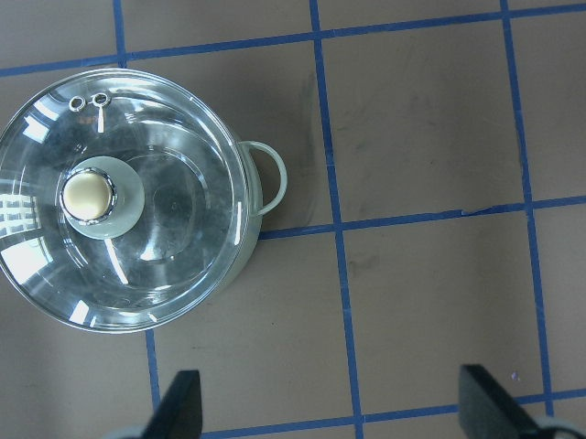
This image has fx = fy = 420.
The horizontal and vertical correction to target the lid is 0.151 m to the left and 0.058 m up.
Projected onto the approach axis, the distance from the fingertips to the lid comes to 0.190 m.
